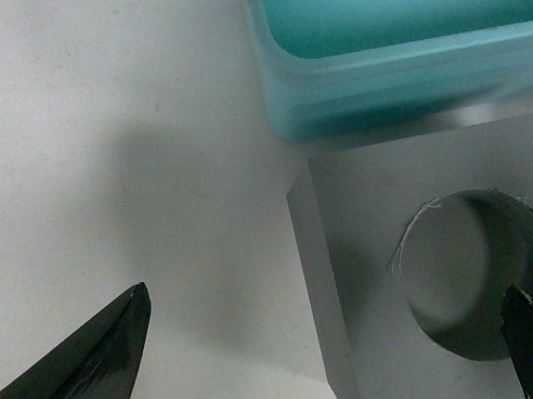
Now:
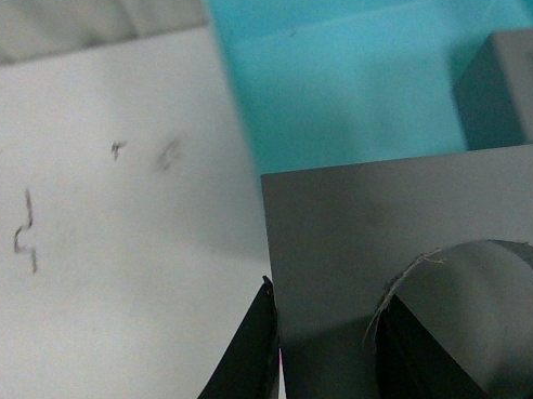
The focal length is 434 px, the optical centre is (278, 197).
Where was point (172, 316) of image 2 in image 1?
[84, 197]
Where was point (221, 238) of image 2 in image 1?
[171, 82]
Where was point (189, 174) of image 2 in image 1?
out of view
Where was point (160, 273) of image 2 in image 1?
[68, 128]
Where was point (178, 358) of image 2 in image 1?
[89, 262]
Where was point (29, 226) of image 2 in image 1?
out of view
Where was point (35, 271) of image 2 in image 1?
out of view
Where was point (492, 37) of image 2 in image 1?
out of view
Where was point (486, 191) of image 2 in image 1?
moved
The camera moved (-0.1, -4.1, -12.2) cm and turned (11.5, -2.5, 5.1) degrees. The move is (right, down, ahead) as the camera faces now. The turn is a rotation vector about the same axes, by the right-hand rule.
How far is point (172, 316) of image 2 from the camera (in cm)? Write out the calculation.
Match in image 1: (84, 197)
Lens distortion: small
With the camera's turn undone = (84, 197) rotated by (-11.5, 2.5, -5.1) degrees = (107, 301)
Shift in x = 107 - 172 = -65 px
Pixels from centre = 107 - 278 = -171 px
Depth = (focal length * move right - pixels from centre * move ahead) / shift = (434 * (-0.1) - (-171) * (-12.2)) / (-65) = (-43.4 - 2086.2) / (-65) = -2129.6 / (-65) = 32.8 cm
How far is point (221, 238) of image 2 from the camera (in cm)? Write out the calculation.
Match in image 1: (171, 82)
Lens distortion: small
With the camera's turn undone = (171, 82) rotated by (-11.5, 2.5, -5.1) degrees = (188, 181)
Shift in y = 181 - 238 = -57 px
Pixels from centre = 181 - 197 = -16 px
Depth = (focal length * move down - pixels from centre * move ahead) / shift = (434 * (-4.1) - (-16) * (-12.2)) / (-57) = (-1779.4 - 195.2) / (-57) = -1974.6 / (-57) = 34.6 cm
